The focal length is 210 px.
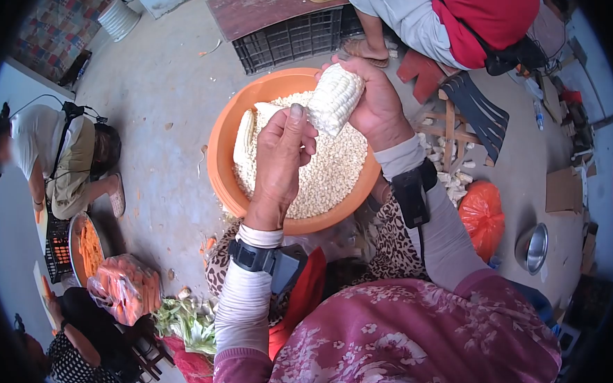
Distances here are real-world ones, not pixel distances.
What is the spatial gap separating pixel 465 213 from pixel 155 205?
4.291 ft

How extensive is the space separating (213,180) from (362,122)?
0.453m

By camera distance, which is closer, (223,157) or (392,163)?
(392,163)

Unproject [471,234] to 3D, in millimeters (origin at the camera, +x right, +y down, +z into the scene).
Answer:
(659, 176, 650)

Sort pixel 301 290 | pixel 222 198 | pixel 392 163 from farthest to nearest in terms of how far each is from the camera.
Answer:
pixel 222 198, pixel 301 290, pixel 392 163

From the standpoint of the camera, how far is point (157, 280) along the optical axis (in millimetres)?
718

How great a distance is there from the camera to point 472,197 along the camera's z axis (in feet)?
2.191

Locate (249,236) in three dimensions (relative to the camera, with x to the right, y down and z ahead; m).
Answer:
(-0.067, 0.053, 0.243)

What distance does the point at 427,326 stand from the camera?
0.173 meters

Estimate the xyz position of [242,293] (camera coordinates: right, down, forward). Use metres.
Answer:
(-0.084, 0.136, 0.251)

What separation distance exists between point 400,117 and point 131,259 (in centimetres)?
107.2

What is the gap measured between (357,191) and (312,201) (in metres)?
0.141

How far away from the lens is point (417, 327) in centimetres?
17.6

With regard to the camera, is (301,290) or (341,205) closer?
(301,290)

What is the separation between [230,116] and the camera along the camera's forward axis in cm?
60.3

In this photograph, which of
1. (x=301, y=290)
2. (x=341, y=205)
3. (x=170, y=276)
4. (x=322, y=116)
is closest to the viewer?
(x=322, y=116)

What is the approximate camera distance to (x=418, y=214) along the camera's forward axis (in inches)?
8.79

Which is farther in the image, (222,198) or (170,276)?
(170,276)

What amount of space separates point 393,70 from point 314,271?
882 mm

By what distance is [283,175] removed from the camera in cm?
22.6

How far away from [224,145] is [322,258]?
436mm

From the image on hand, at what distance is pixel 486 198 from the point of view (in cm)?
63.5

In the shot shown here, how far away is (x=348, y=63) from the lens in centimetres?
21.0
